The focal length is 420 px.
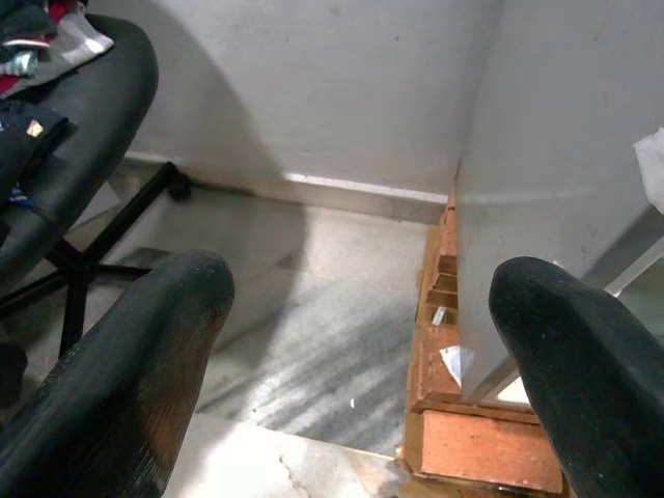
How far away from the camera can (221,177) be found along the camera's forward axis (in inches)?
38.32

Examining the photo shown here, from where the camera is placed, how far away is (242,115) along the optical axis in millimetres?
810

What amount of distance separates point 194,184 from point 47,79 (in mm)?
521

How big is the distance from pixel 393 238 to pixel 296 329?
0.288 m

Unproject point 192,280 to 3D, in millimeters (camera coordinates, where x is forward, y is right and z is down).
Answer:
(81, -27, 6)

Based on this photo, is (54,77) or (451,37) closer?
(54,77)

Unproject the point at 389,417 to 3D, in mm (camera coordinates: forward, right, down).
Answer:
(751, 102, 297)

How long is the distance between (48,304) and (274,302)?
1.491 feet

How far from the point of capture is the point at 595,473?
2.62 inches

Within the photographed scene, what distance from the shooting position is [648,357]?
0.060 metres

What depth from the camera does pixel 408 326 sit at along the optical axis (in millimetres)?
831

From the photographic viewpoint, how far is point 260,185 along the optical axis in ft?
3.145

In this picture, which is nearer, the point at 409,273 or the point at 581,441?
the point at 581,441

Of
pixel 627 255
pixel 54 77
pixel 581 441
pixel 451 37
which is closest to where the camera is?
pixel 581 441

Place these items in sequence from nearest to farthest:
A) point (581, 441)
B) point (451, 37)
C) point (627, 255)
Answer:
1. point (581, 441)
2. point (627, 255)
3. point (451, 37)

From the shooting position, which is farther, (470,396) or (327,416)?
(327,416)

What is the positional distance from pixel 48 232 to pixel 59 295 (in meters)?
0.491

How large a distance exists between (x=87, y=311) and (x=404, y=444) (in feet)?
2.242

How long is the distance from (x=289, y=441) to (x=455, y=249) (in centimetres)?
43.8

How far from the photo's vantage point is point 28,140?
0.438 meters

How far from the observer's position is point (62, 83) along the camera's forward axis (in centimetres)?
50.0

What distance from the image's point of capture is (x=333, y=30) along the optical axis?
2.084 ft

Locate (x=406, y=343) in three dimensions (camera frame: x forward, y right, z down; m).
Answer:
(0.814, 0.142, 0.180)
